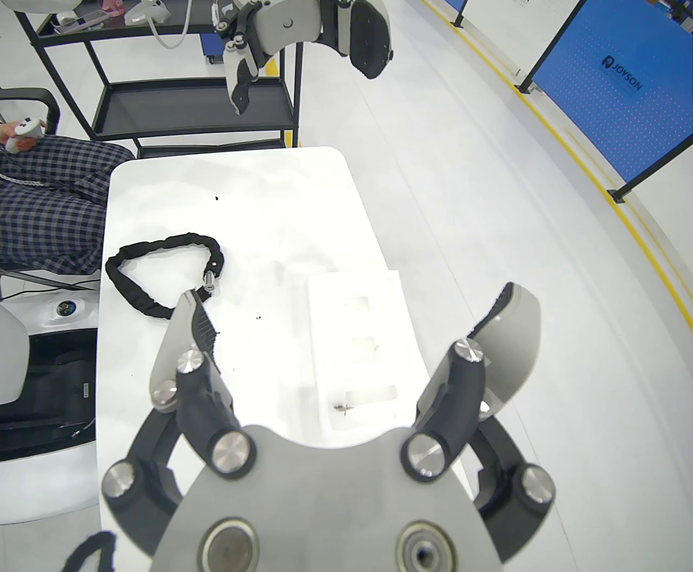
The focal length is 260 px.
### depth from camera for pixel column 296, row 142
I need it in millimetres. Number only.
1112

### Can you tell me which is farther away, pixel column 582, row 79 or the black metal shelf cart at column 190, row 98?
pixel column 582, row 79

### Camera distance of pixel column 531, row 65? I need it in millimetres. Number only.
2465

